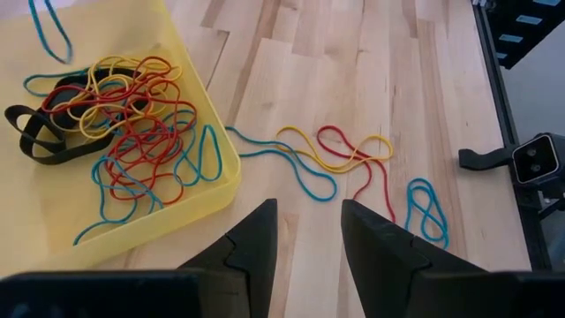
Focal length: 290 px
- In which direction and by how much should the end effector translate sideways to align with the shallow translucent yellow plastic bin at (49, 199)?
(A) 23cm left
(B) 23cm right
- (A) 23cm left
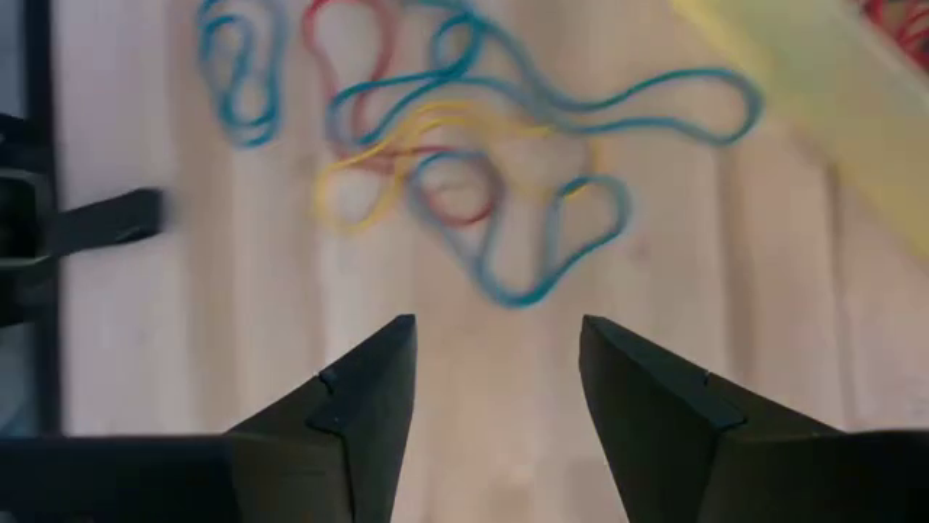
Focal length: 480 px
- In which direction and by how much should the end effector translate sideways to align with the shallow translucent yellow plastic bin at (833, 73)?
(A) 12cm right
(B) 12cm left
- (A) 12cm right
